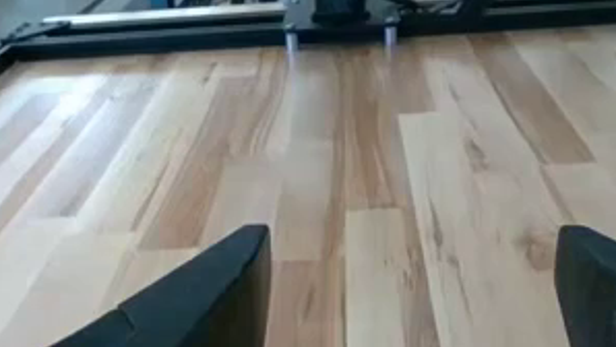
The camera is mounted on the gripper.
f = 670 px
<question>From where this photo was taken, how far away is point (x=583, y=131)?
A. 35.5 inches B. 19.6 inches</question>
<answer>B</answer>
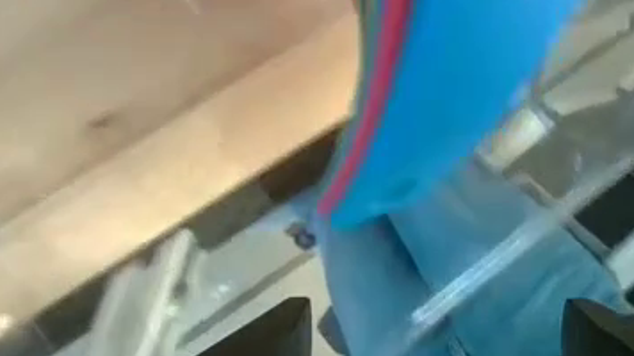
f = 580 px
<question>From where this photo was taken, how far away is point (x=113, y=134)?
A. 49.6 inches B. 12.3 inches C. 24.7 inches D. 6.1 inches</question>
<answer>D</answer>
